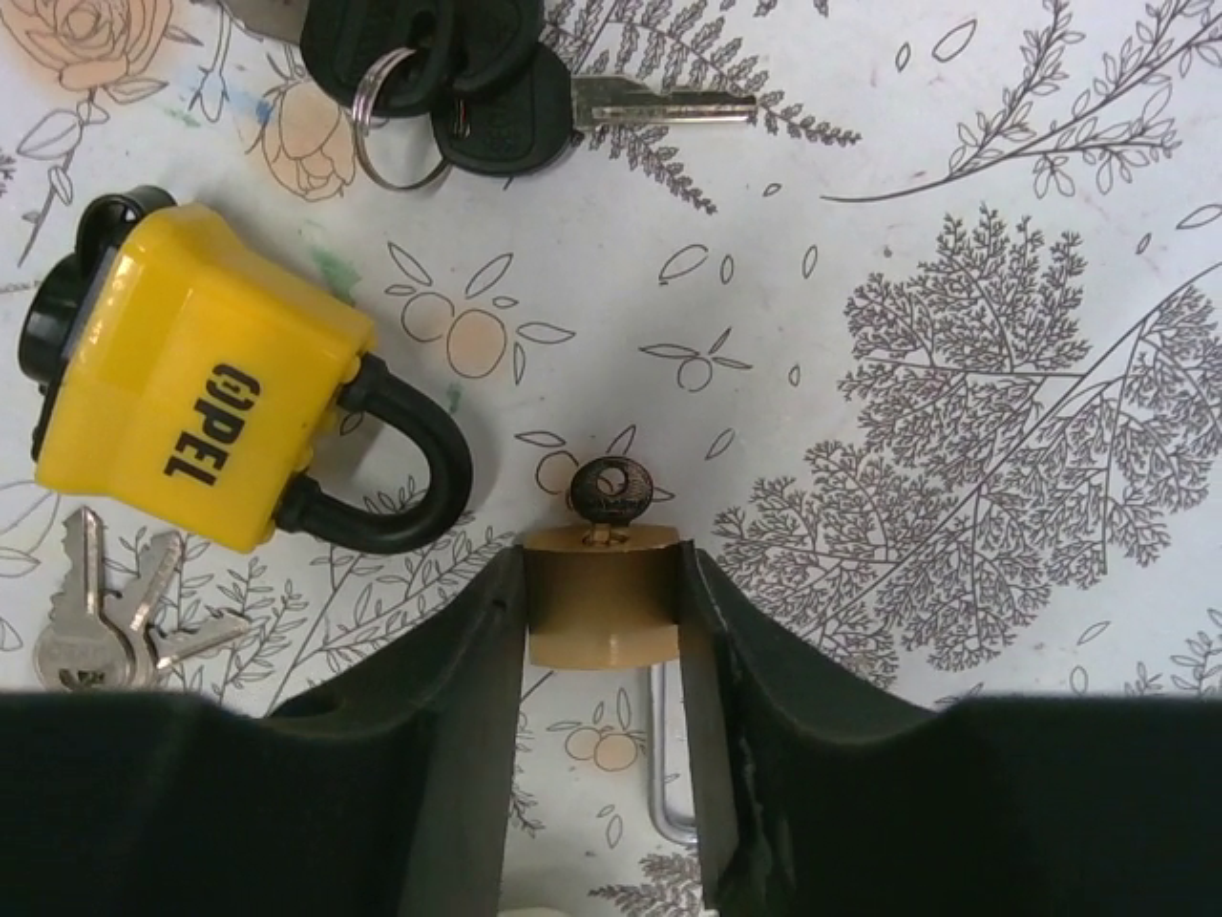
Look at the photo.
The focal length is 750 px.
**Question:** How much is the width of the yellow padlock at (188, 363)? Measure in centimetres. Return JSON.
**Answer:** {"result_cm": 4.5}

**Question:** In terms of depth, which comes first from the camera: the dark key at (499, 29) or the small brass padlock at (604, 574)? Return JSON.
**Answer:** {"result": "dark key"}

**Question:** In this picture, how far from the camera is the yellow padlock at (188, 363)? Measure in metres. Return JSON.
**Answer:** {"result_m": 0.110}

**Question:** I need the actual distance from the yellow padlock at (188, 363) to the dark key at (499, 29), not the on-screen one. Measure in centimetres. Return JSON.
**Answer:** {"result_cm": 7.0}

